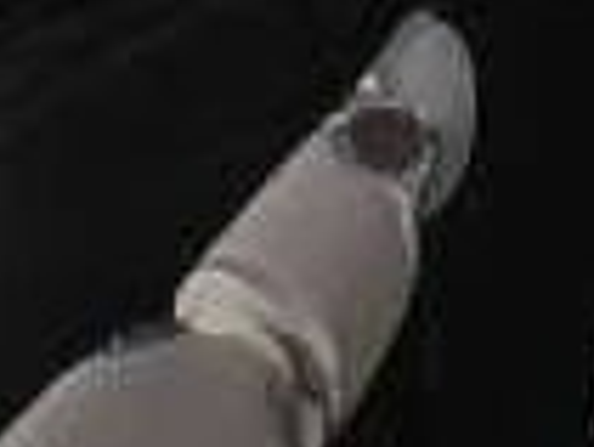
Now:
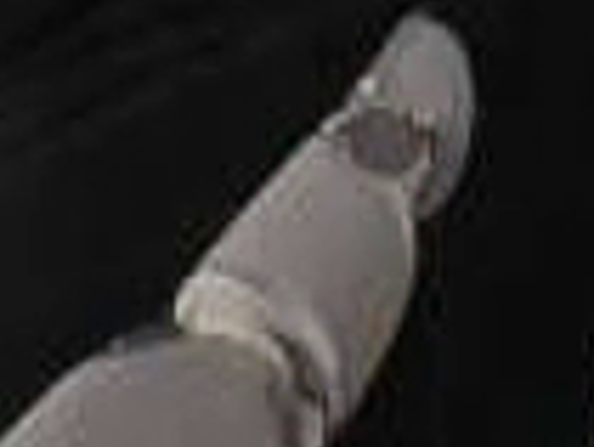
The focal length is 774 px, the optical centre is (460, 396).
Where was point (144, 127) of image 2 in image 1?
[134, 75]
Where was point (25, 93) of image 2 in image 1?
[16, 48]
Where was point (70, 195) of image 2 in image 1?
[62, 146]
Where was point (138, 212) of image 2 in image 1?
[129, 159]
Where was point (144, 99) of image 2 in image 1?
[134, 47]
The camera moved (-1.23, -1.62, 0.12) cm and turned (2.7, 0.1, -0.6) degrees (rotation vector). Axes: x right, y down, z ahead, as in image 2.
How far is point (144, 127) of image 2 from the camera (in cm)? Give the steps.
Same point in image 1: (134, 75)
Lens distortion: too large to triangulate
Depth ≈ 113.4 cm
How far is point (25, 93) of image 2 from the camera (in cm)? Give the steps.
Same point in image 1: (16, 48)
Lens distortion: too large to triangulate
Depth ≈ 137.4 cm
